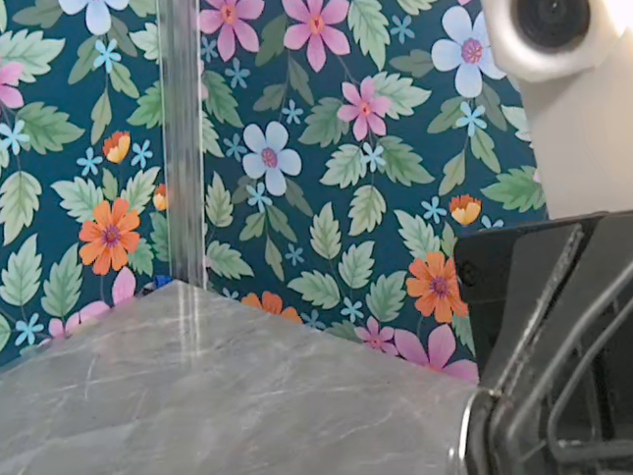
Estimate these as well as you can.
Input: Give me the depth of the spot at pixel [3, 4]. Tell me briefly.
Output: The camera sees the spot at pixel [3, 4] at a depth of 72cm.
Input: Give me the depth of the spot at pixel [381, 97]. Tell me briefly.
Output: The camera sees the spot at pixel [381, 97] at a depth of 77cm.
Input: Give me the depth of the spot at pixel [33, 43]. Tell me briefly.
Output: The camera sees the spot at pixel [33, 43] at a depth of 75cm.
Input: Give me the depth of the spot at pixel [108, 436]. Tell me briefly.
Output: The camera sees the spot at pixel [108, 436] at a depth of 67cm.
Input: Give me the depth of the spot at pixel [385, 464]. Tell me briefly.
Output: The camera sees the spot at pixel [385, 464] at a depth of 63cm.
